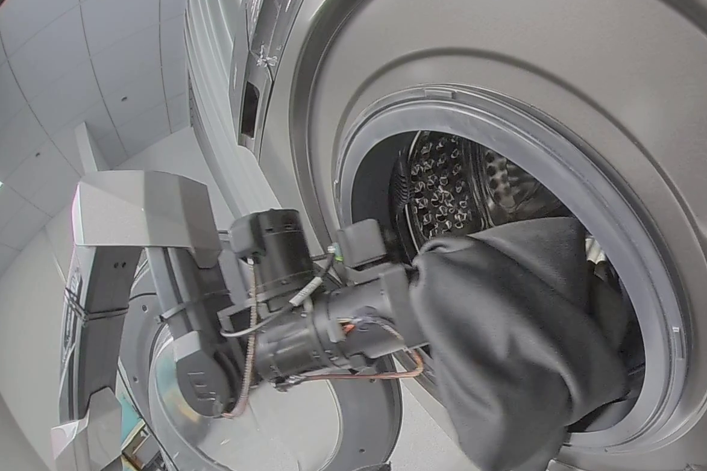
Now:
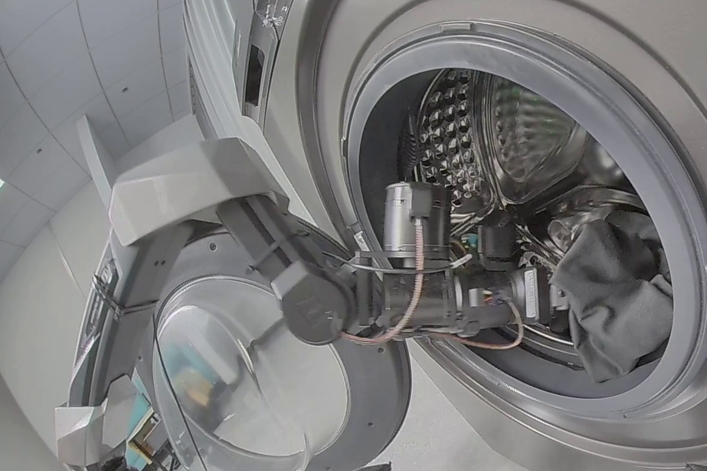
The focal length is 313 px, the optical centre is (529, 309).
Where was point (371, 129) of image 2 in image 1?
[362, 175]
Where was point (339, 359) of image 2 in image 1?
[331, 387]
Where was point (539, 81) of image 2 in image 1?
[515, 151]
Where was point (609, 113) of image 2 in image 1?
[581, 186]
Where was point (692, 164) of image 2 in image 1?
[658, 234]
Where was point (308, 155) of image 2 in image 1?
[302, 191]
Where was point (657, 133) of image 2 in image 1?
[625, 206]
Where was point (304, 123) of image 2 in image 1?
[298, 161]
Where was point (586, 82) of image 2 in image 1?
[559, 155]
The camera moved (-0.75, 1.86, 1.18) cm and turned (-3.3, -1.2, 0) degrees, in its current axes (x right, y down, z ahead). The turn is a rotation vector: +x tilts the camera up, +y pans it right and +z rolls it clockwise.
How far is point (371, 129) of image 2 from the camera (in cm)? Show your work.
In image 1: (362, 175)
Lens distortion: too large to triangulate
Depth ~ 19.9 cm
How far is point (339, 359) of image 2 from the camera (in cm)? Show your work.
In image 1: (331, 387)
Lens distortion: too large to triangulate
Depth ~ 35.9 cm
